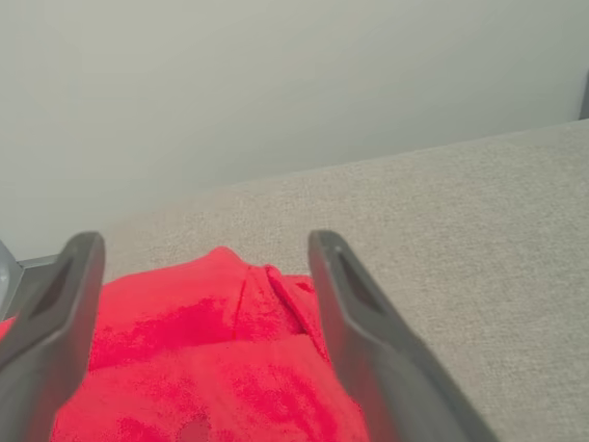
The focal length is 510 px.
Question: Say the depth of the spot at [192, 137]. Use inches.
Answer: Around 28.1 in.

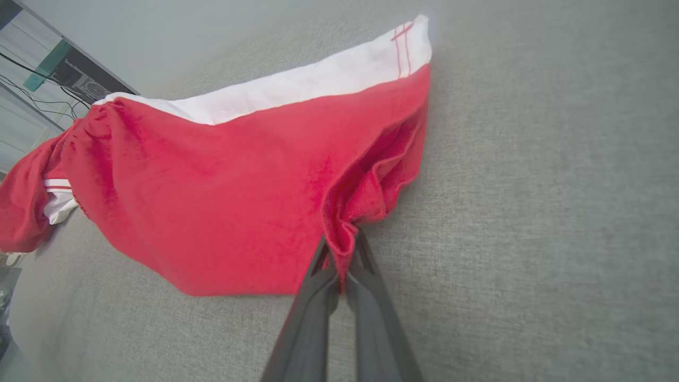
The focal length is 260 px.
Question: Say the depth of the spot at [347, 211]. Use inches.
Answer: Around 4.0 in.

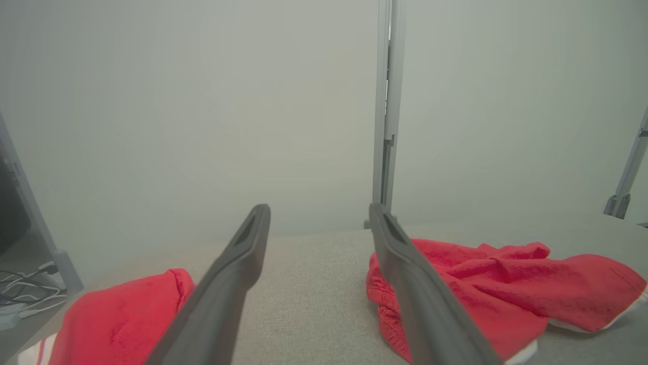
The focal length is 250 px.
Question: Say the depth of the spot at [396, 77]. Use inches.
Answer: Around 27.6 in.

